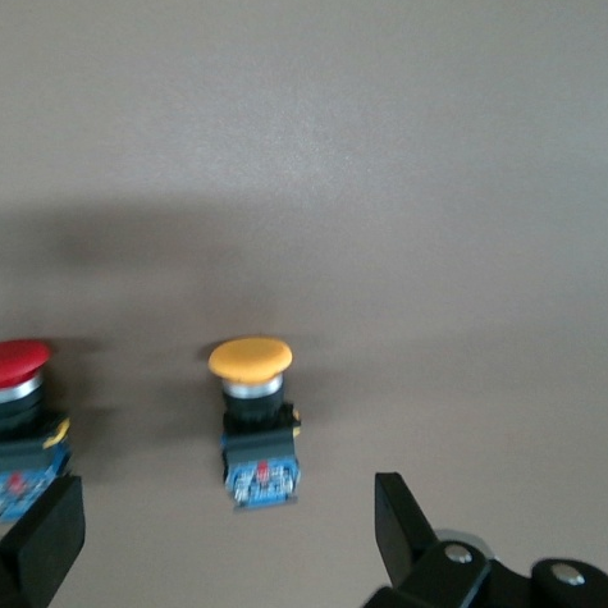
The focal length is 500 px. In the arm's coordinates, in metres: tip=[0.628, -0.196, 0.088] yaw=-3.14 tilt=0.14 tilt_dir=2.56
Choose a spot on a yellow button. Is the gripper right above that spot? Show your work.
Yellow button: pixel (251, 359)
Spot straight below the gripper: (219, 395)
Offset right in the image ≈ 0.016 m
Offset up in the image ≈ 0.018 m
Image right, in the arm's axes = (cos(yaw), sin(yaw)) = (cos(-3.14), sin(-3.14)) = (-1.000, -0.002)
Image up, in the arm's axes = (-sin(yaw), cos(yaw)) = (0.002, -1.000)
Move = offset right × image right + offset up × image up = 0.016 × (-1.000, -0.002) + 0.018 × (0.002, -1.000) = (-0.016, -0.018) m
Goal = tip + move = (0.628, -0.196) + (-0.016, -0.018) = (0.612, -0.214) m
Distance to move = √((-0.016)² + (-0.018)²) = 0.024 m
Lined up (within 0.02 m)? 0.024 ≥ 0.02, so no
